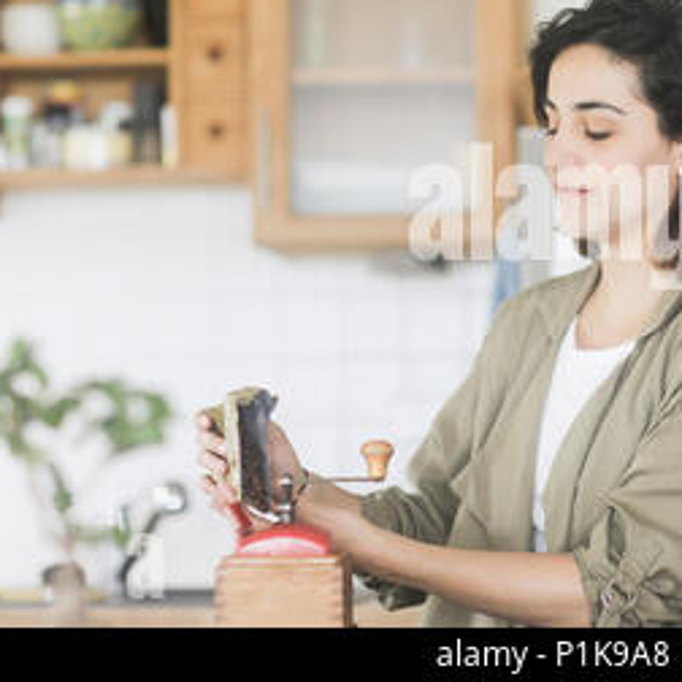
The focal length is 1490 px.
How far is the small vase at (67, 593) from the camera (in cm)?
263.7
